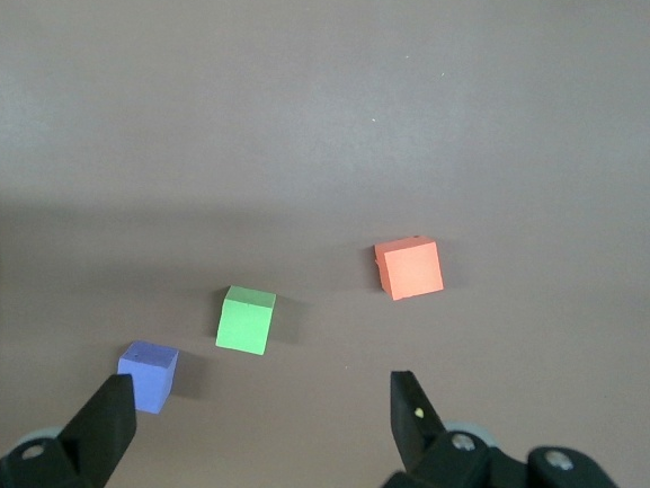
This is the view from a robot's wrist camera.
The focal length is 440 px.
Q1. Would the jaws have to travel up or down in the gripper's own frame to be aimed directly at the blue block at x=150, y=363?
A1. Down.

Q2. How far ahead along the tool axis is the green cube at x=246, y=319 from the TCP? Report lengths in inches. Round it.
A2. Roughly 14 in.

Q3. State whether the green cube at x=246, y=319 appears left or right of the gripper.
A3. Left.

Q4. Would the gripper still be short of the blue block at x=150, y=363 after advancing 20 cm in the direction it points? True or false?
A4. True.

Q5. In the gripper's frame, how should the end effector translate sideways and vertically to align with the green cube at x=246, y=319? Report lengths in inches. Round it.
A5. Left by 2 in, then down by 4 in.

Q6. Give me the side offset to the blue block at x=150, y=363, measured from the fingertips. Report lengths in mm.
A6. Left by 158 mm.

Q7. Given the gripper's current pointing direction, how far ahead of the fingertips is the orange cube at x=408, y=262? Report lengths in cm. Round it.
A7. Roughly 34 cm.

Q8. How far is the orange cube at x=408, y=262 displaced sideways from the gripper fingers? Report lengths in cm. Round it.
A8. Right by 15 cm.

